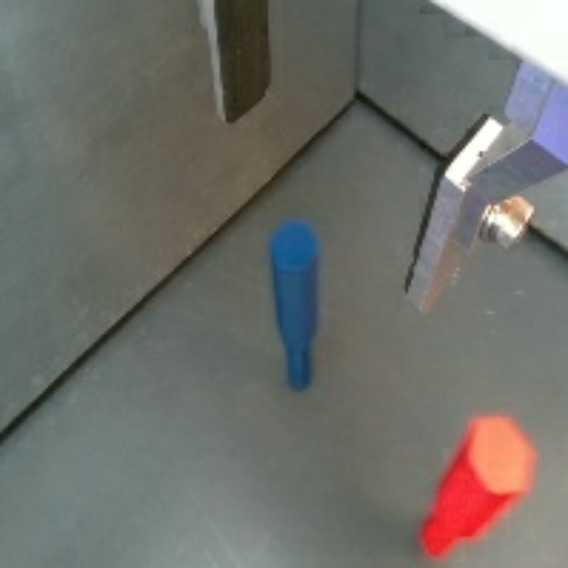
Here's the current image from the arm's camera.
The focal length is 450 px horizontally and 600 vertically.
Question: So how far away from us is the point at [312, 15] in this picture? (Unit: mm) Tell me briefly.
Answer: The depth of the point at [312, 15] is 353 mm.

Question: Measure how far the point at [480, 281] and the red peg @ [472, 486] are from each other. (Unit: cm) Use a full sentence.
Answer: Taking depth into account, the point at [480, 281] and the red peg @ [472, 486] are 17.2 cm apart.

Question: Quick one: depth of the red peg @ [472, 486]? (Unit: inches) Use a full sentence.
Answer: From the viewpoint of this photo, the red peg @ [472, 486] is 6.3 in away.

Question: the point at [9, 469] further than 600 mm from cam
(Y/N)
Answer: N.

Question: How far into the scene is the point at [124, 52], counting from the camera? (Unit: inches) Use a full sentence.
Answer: Relative to the camera, the point at [124, 52] sits at a depth of 11.4 in.

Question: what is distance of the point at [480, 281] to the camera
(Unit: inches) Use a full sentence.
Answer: From the viewpoint of this photo, the point at [480, 281] is 12.1 in away.

